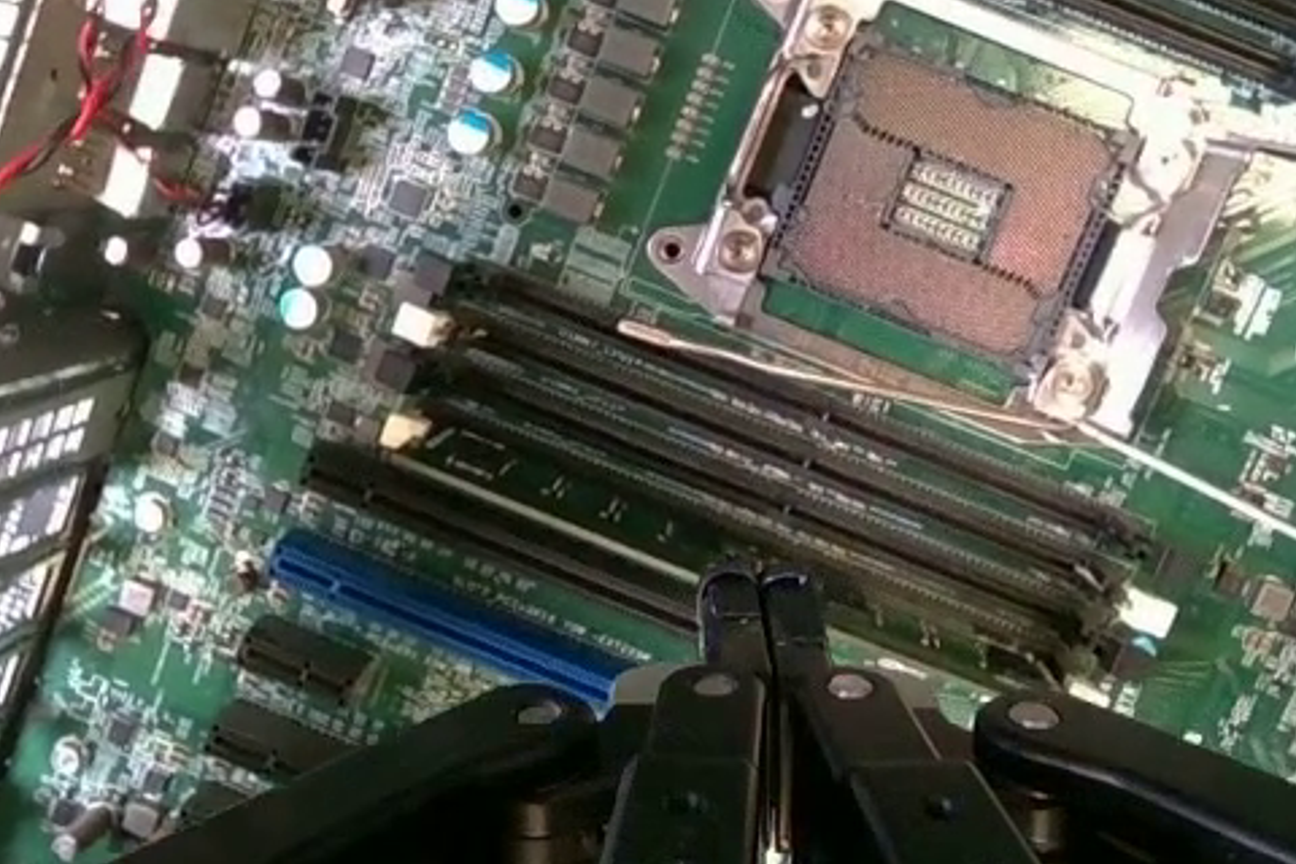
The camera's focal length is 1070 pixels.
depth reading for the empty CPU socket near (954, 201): 21 cm
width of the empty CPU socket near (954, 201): 6 cm
